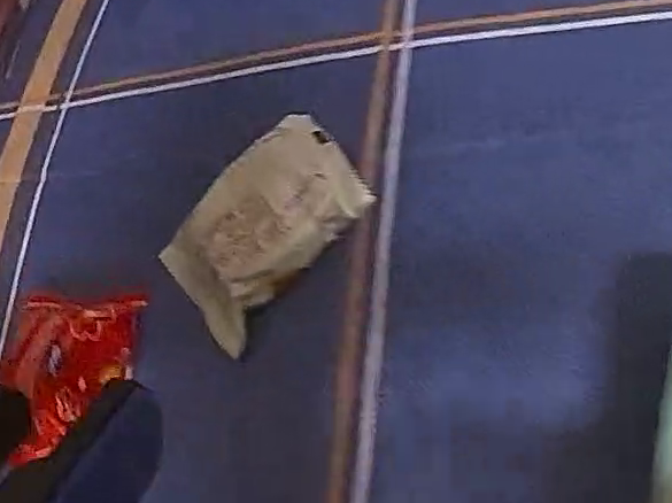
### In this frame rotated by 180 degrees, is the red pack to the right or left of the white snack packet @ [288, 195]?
Right.

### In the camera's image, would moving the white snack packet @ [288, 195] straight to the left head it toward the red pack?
Yes.

